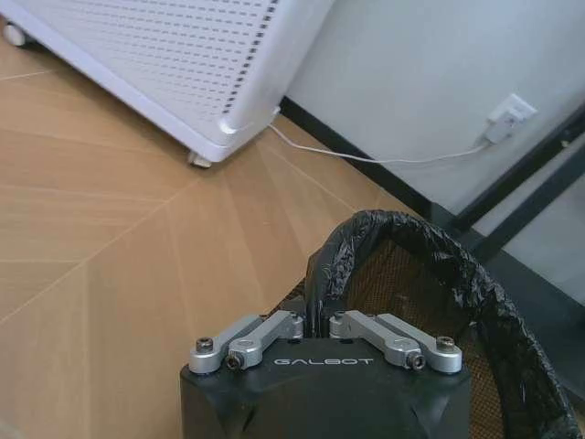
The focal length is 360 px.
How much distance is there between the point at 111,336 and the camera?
0.476 metres

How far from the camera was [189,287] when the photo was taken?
585 millimetres

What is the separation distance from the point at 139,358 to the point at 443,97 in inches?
38.15

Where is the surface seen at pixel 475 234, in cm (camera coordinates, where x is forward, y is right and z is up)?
(108.1, 54.6, -3.0)

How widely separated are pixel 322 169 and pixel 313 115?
202mm

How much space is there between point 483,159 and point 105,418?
1074 millimetres

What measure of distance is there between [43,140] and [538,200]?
3.236ft

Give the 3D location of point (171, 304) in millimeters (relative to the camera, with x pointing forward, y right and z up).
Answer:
(549, -188, -122)

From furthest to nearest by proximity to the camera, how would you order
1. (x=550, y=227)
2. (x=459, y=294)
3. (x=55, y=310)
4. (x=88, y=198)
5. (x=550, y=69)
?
1. (x=550, y=227)
2. (x=550, y=69)
3. (x=88, y=198)
4. (x=55, y=310)
5. (x=459, y=294)

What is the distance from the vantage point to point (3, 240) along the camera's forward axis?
1.603 feet

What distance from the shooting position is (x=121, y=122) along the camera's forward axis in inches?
30.32

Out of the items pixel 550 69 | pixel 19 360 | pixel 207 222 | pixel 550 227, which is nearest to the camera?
pixel 19 360

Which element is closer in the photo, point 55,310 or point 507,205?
point 55,310

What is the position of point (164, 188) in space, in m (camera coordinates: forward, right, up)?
(0.701, -0.254, 0.070)

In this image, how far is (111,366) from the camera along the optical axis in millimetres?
453

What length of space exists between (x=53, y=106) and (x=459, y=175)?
1048 millimetres

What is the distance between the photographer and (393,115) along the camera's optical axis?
1065 mm

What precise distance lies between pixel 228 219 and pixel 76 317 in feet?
1.096

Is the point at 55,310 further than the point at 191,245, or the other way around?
the point at 191,245

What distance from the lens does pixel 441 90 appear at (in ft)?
3.241

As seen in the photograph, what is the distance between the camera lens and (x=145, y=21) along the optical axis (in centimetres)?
62.7

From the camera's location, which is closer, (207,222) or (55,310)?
(55,310)

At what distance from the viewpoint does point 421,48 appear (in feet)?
3.129
